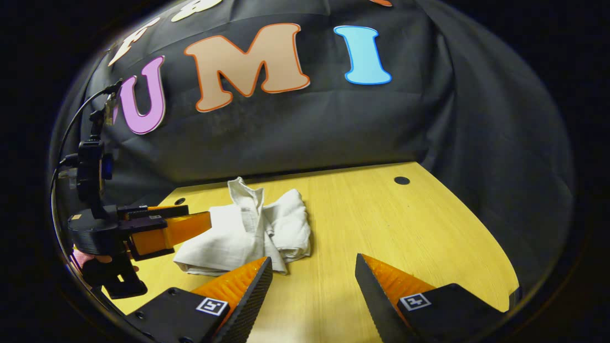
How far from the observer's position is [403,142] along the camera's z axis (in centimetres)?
59.9

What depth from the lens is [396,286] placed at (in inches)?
3.02

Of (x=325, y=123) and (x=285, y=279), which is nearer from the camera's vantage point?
(x=285, y=279)

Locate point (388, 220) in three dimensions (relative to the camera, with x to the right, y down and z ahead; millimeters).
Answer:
(210, 135, 391)

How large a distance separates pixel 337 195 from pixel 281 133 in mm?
301

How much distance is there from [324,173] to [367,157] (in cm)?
17.7

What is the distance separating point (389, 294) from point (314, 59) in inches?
25.12

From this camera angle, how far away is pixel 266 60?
445 mm

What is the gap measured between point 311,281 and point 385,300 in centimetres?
26.2

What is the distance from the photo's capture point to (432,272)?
0.720 ft

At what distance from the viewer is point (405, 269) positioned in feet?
0.825

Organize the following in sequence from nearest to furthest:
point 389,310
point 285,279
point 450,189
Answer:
point 389,310 → point 285,279 → point 450,189

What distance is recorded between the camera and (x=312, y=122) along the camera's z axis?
0.576 meters

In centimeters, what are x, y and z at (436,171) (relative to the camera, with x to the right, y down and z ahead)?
(60.1, -1.5, 64.6)

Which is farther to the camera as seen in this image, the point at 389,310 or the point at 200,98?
the point at 200,98

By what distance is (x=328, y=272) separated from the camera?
28.8cm

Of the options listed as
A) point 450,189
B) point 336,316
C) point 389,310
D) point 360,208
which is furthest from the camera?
point 450,189

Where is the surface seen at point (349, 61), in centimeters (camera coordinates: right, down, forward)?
(14.1, -42.2, 46.8)

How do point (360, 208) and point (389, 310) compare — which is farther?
point (360, 208)

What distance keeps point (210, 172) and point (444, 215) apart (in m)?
0.855

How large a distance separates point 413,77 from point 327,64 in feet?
1.051

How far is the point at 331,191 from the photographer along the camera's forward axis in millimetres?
560

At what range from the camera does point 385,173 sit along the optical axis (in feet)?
1.983
